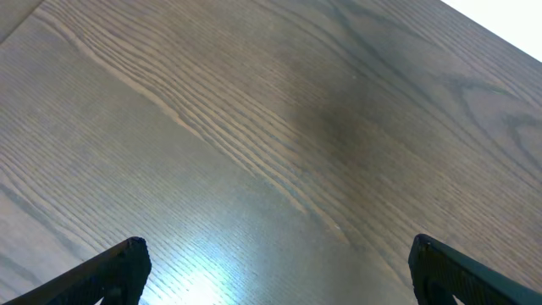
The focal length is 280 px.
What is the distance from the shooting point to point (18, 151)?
0.324 meters

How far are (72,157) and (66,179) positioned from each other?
0.027 meters

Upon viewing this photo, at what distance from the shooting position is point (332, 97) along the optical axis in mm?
352

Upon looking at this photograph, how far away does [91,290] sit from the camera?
6.9cm

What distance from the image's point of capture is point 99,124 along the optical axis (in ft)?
1.096

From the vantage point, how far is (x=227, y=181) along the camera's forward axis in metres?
0.330

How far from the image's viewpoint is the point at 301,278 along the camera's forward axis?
1.036ft

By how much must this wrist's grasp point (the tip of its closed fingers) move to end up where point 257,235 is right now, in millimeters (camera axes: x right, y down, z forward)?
(-17, 63, 226)

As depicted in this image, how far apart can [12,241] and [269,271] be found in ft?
0.960

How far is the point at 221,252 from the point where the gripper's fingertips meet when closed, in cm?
24.3

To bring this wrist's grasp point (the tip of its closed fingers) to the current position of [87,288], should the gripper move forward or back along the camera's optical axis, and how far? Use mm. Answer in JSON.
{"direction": "back", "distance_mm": 28}

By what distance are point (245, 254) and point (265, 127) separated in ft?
0.501

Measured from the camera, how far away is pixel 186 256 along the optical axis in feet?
1.030

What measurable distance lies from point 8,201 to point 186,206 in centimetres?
20.4

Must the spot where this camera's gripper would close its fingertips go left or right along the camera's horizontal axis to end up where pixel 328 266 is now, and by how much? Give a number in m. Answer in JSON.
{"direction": "right", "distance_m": 0.065}

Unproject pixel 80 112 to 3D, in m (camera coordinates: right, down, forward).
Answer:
(-0.238, -0.050, 0.336)

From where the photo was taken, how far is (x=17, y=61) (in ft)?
1.125

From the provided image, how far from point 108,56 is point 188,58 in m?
0.102

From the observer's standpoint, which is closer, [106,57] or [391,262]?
[391,262]

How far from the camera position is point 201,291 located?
30.9 cm

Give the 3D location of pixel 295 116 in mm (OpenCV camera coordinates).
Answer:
(28, -46, 346)

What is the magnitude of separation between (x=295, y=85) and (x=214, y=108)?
0.106 metres

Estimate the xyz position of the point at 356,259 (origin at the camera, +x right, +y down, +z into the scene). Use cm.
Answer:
(9.9, 12.5, 32.2)

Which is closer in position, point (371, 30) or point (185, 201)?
point (185, 201)
